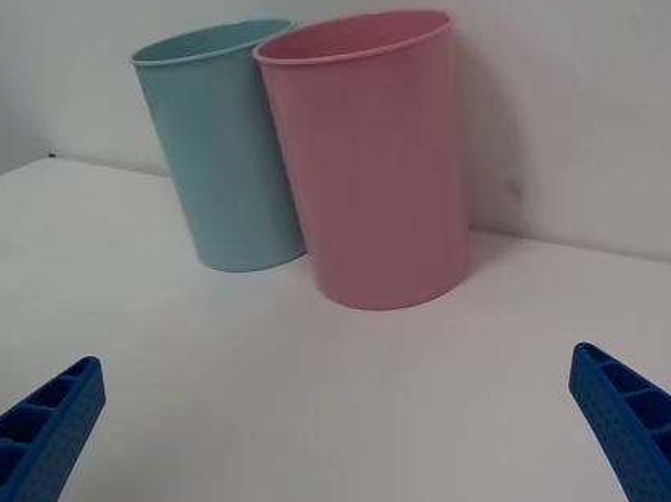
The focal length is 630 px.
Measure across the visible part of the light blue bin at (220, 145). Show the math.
True size ≈ 26.3 cm
Edge pixels: (210, 27), (224, 272)
Apparent size = √((224 - 210)² + (272 - 27)²) = 245 px
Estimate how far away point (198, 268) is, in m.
0.666
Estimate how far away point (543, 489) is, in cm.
35.7
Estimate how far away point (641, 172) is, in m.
0.521
